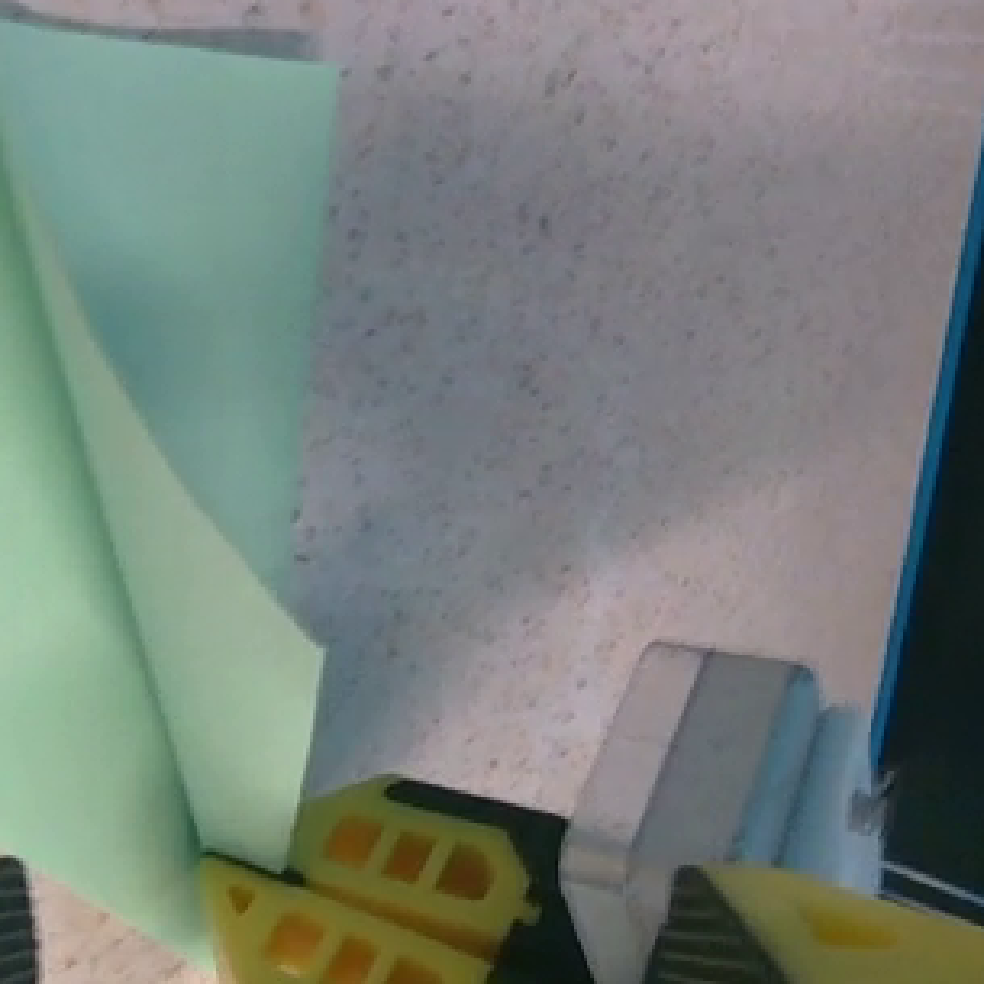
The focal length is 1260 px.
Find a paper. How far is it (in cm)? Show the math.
Pixel: (59, 653)
Opposite edges: (42, 871), (65, 33)
Apparent span = √((65 − 42)² + (871 − 33)²) = 838 px
Physical span ≈ 14.0 cm
Distance = focal length × physical span ÷ apparent span = 1260 × 14.0 ÷ 838 = 21.1 cm
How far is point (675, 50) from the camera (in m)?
0.33
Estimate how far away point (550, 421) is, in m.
0.32
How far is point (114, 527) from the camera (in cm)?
21.4
